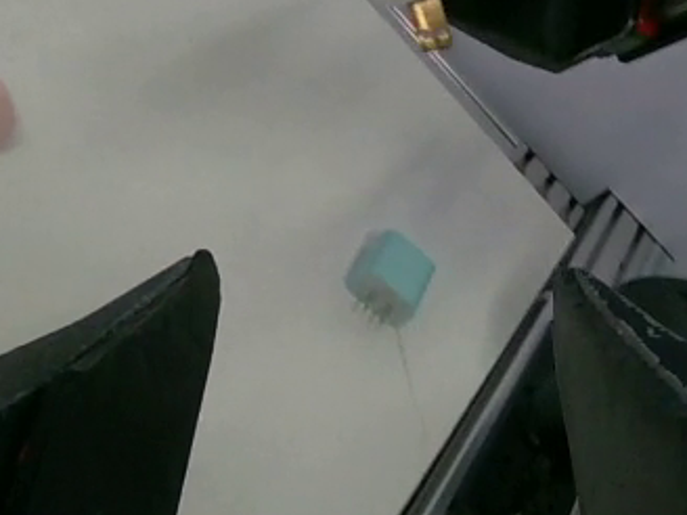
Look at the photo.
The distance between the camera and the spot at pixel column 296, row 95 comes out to 57.3 cm.
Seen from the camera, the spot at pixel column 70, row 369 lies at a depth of 9.7 cm.
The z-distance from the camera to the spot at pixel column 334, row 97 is 59.6 cm.
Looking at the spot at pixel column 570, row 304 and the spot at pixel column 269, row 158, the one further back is the spot at pixel column 269, row 158.
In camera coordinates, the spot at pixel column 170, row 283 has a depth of 13.3 cm.
